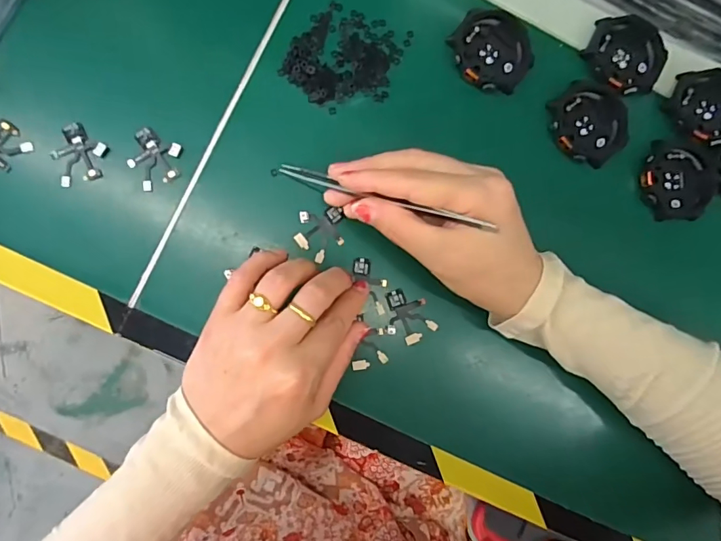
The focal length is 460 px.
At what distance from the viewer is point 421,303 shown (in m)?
0.299

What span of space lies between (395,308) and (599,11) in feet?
0.809

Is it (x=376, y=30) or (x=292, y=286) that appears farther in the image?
(x=376, y=30)

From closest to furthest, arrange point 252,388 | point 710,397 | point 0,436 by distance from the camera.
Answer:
point 252,388
point 710,397
point 0,436

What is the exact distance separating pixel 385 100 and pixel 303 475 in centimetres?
35.9

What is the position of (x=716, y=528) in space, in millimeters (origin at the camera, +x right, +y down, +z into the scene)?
(221, 161, 298)

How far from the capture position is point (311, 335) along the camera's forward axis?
248 mm

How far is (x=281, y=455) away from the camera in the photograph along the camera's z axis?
17.61 inches

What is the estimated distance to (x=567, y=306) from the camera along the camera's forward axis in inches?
10.17

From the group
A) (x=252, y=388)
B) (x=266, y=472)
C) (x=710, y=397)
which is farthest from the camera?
(x=266, y=472)

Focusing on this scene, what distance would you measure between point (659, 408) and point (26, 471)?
46.48 inches

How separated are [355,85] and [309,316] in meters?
0.156

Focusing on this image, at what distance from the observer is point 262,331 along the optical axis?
23.7 centimetres

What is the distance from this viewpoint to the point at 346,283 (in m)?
0.265

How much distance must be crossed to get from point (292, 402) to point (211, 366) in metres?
0.051

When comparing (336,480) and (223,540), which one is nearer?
(223,540)

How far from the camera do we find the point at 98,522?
0.248 m

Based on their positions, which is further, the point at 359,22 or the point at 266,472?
the point at 266,472

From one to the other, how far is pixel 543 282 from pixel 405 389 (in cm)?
10.7

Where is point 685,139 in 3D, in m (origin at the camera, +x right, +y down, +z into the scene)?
(0.220, -0.089, 0.323)

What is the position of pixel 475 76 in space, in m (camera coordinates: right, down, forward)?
(0.074, -0.126, 0.301)

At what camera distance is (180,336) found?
273 millimetres

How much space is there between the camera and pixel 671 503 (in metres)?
0.307
